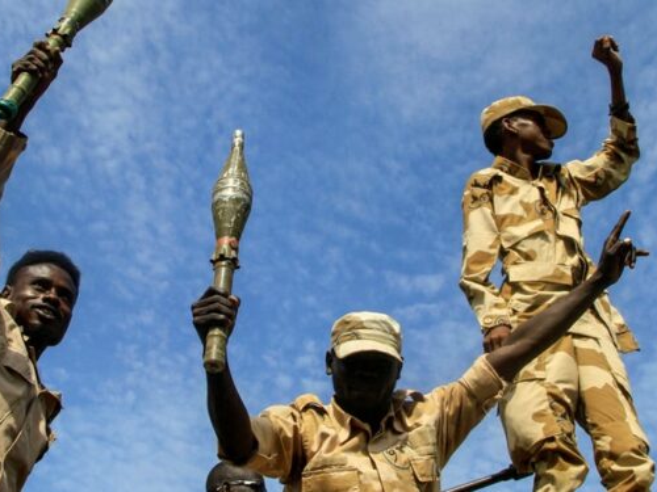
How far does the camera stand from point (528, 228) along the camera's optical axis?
6696 millimetres

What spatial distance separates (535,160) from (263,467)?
364 cm

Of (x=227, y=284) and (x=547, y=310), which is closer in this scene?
(x=227, y=284)

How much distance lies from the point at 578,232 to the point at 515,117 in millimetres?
1030

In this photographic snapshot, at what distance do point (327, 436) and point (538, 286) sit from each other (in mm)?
2104

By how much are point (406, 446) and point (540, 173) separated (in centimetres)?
306

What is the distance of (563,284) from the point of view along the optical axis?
21.2 feet

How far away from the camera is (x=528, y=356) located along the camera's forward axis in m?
5.06

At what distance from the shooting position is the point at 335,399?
5071mm

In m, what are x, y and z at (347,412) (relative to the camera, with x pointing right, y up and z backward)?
(0.09, -0.77, -4.99)

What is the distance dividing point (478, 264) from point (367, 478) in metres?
2.29

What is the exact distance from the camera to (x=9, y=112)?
4.29m

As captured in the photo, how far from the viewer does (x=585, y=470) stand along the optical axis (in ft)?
18.1

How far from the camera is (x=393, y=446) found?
4.79 metres

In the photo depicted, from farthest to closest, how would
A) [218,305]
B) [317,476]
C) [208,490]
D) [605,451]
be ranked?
[208,490] > [605,451] > [317,476] > [218,305]

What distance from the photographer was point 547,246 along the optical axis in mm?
6629

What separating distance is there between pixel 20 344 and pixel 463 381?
204 cm

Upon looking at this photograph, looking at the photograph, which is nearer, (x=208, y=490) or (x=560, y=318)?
(x=560, y=318)

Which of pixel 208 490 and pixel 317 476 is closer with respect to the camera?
pixel 317 476

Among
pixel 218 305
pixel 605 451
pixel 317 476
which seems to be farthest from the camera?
pixel 605 451

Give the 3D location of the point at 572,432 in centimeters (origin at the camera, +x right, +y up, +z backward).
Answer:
(128, -98, -573)

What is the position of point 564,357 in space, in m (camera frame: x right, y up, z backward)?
(1.30, -0.62, -6.02)

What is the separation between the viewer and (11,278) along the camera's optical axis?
5578mm
